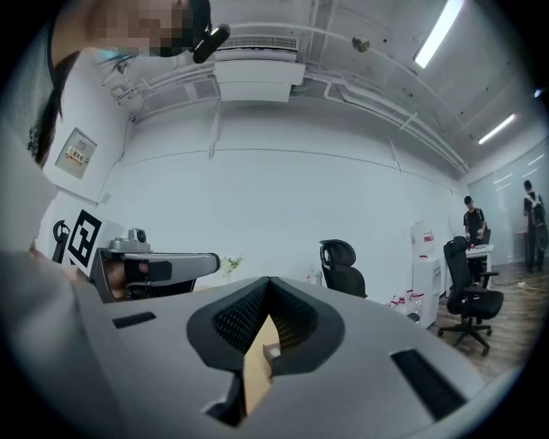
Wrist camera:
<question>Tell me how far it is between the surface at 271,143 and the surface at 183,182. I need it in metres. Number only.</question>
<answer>1.06</answer>
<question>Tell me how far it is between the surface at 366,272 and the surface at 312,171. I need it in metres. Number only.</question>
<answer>1.17</answer>
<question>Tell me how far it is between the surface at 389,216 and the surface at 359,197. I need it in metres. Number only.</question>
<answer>0.48</answer>
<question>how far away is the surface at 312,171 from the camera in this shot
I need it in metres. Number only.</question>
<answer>1.30</answer>
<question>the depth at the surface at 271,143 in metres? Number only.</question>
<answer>1.37</answer>
